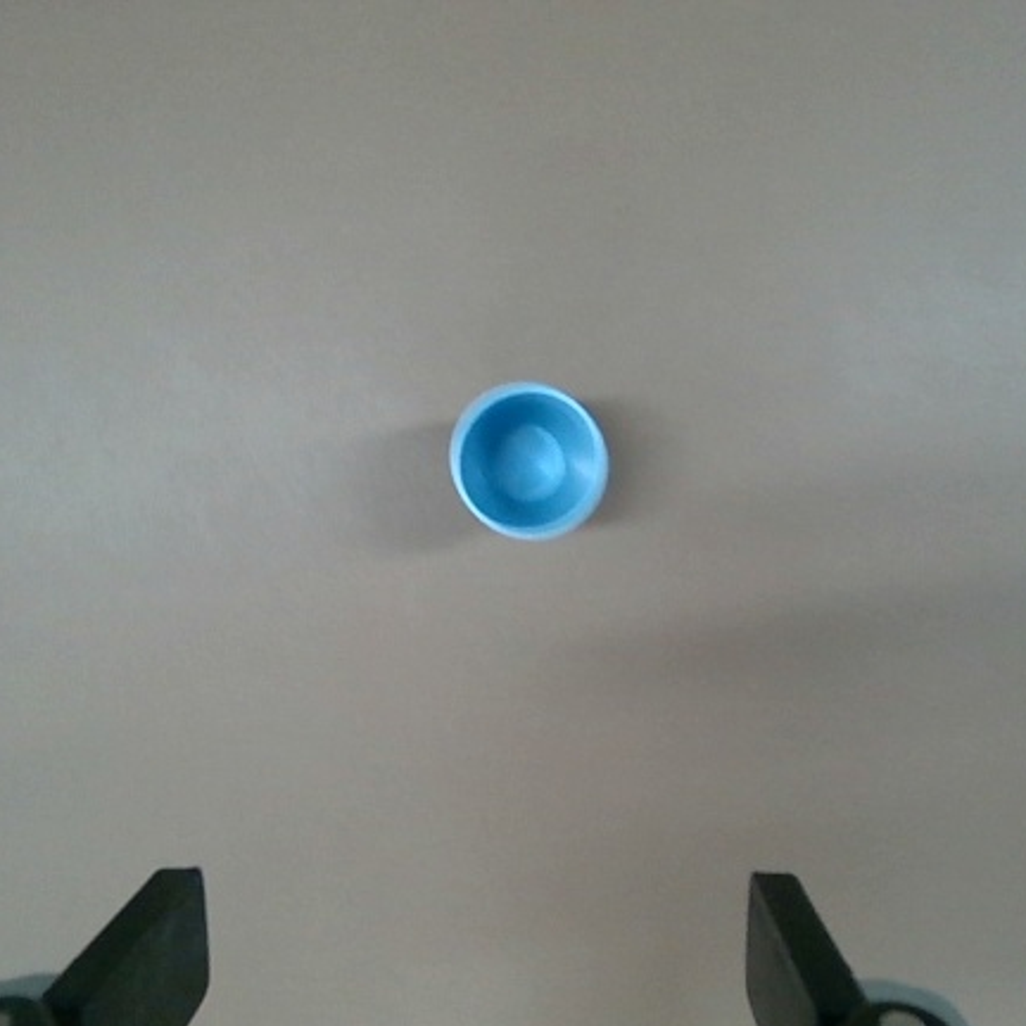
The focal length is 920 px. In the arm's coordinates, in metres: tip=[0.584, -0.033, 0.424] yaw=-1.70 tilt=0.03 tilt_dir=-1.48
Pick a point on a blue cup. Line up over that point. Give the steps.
Blue cup: pixel (530, 461)
Spot straight below the gripper: (498, 624)
Offset right in the image ≈ 0.022 m
Offset up in the image ≈ 0.102 m
Image right, in the arm's axes = (cos(yaw), sin(yaw)) = (cos(-1.70), sin(-1.70)) = (-0.129, -0.992)
Image up, in the arm's axes = (-sin(yaw), cos(yaw)) = (0.992, -0.129)
Move = offset right × image right + offset up × image up = 0.022 × (-0.129, -0.992) + 0.102 × (0.992, -0.129) = (0.098, -0.035) m
Target = tip + move = (0.584, -0.033) + (0.098, -0.035) = (0.682, -0.068) m
Distance to move = √(0.098² + (-0.035)²) = 0.104 m
Lined up already (within 0.02 m)? 0.104 ≥ 0.02, so no
